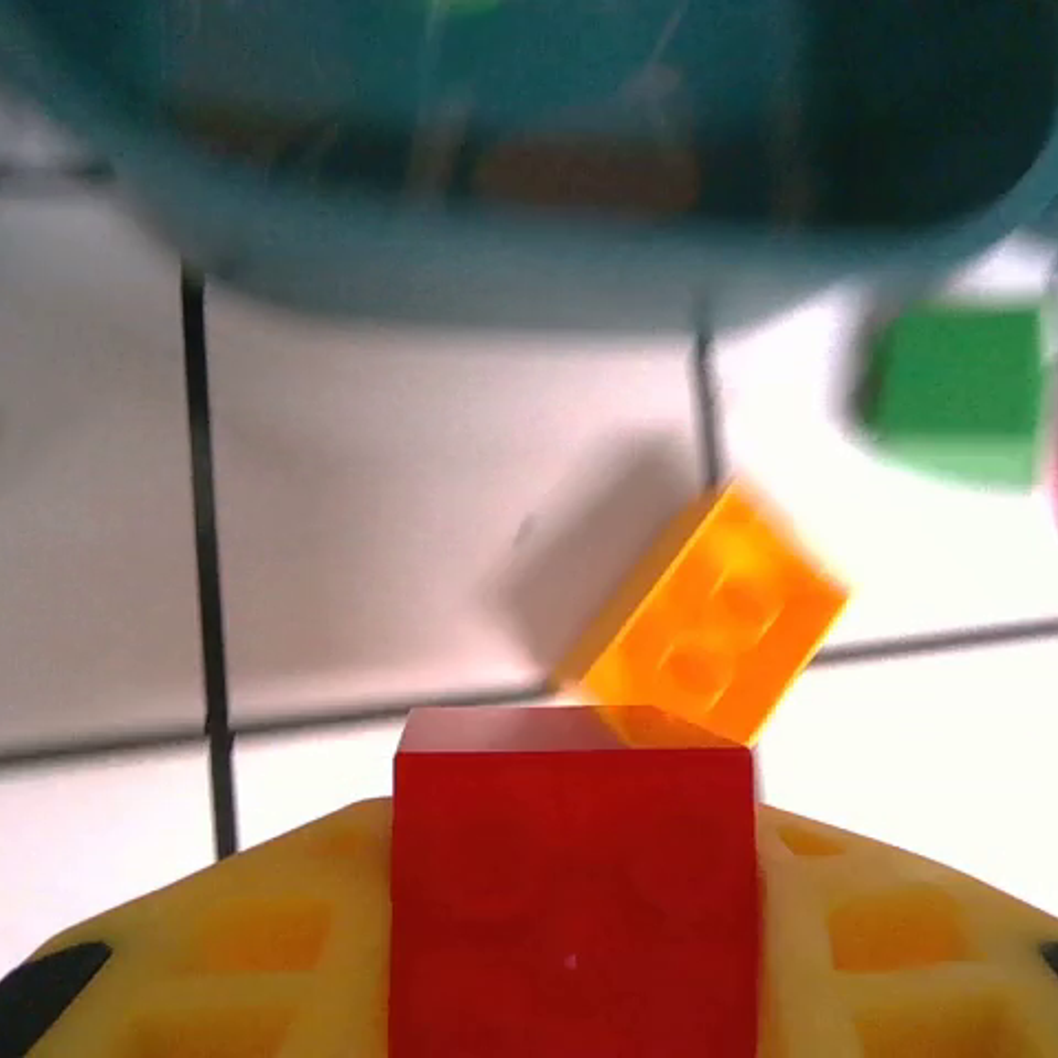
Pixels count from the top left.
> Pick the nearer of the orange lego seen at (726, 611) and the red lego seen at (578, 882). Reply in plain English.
The red lego.
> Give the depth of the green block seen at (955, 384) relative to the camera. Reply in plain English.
About 17.4 cm.
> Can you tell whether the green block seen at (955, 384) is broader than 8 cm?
No
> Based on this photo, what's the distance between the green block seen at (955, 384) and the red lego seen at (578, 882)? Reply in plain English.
They're about 15.0 cm apart.
